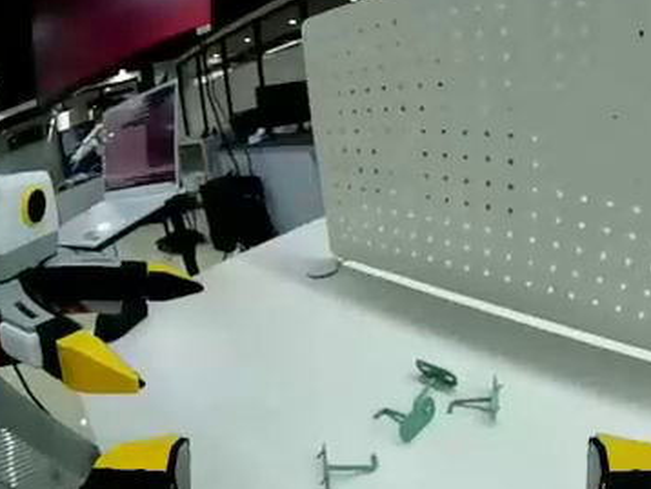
Which one is less deep in the scene, the spot at (526, 237) or the spot at (171, 159)?
the spot at (526, 237)

how far away is the spot at (171, 159) from the spot at (364, 440)
Write numbers in words.
seventy centimetres

ok so the spot at (470, 308) and the spot at (457, 75), which one is further away from the camera in this shot
the spot at (470, 308)

Please give distance of the spot at (470, 308) from the spot at (526, 237). Write numbers in words.
twelve centimetres

